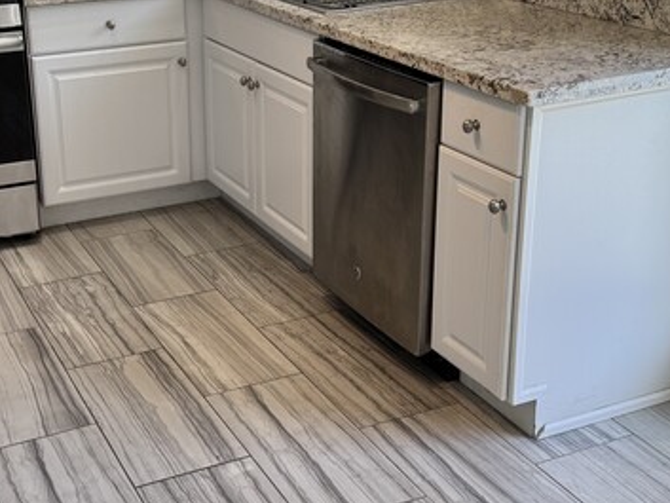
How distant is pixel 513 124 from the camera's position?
226 centimetres

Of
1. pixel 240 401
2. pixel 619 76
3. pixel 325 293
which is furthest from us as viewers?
pixel 325 293

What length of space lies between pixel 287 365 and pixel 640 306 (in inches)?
35.9

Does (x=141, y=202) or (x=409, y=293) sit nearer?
(x=409, y=293)

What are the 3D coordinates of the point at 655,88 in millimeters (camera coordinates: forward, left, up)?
(2373, -690, 357)

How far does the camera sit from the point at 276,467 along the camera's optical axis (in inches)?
96.9

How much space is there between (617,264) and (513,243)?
1.05ft

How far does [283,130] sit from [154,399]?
0.99m

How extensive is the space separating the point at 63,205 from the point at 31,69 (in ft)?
1.79

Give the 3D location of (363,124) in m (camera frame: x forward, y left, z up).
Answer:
(2.74, -0.07, 0.33)

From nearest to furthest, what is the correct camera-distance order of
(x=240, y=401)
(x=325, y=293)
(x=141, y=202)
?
(x=240, y=401) < (x=325, y=293) < (x=141, y=202)

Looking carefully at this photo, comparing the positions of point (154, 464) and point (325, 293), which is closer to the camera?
point (154, 464)

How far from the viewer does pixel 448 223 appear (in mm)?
2542

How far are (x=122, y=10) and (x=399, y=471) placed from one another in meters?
1.88

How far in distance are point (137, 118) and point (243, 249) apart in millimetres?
603

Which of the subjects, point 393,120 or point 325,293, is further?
point 325,293

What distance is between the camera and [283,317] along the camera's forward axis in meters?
3.16

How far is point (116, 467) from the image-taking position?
2437 millimetres

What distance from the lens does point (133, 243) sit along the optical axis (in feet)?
12.0

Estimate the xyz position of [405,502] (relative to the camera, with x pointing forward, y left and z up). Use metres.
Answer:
(2.36, -0.15, -0.54)

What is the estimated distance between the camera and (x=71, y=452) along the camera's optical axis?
2.48 metres

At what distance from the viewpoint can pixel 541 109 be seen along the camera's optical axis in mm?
2233

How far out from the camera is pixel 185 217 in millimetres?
3890
